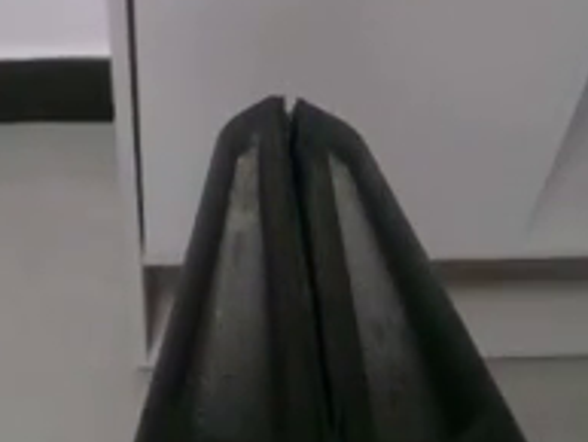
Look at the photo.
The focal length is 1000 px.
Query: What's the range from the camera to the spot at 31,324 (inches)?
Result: 28.1 in
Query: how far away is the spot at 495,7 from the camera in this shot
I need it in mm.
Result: 469 mm
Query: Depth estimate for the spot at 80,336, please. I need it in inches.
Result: 28.1 in
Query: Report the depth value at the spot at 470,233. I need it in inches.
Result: 23.8 in
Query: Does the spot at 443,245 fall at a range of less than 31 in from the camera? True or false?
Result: True
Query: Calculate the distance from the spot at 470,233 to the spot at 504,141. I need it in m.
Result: 0.080 m
